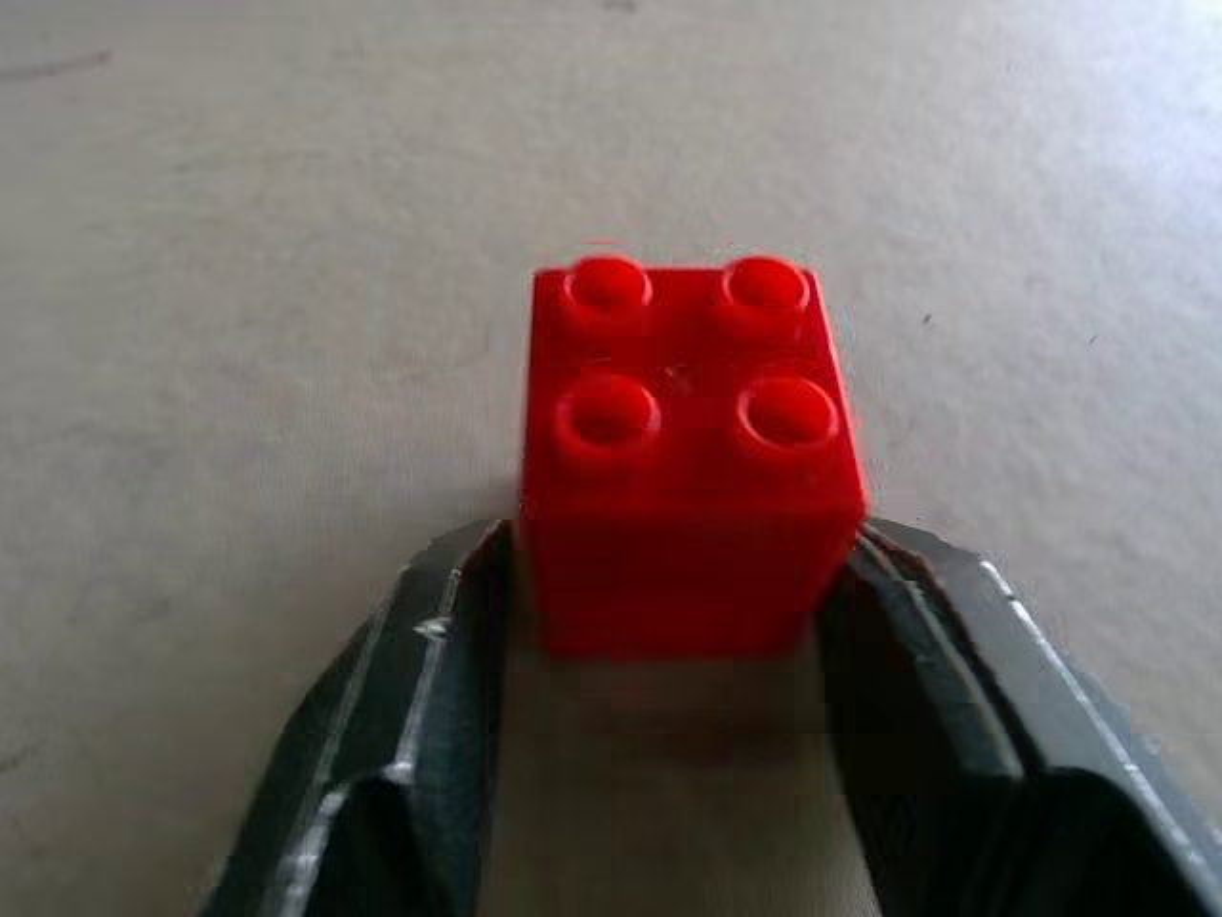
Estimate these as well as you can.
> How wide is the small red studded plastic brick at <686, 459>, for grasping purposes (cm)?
3.2 cm
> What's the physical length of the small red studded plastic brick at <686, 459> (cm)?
4.7 cm
